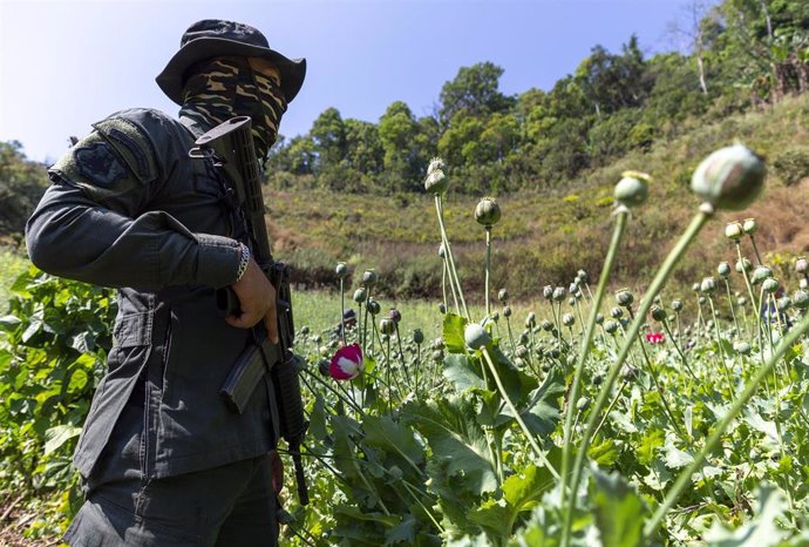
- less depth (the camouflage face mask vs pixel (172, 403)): pixel (172, 403)
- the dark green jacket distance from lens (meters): 1.41
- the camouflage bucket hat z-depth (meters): 1.56
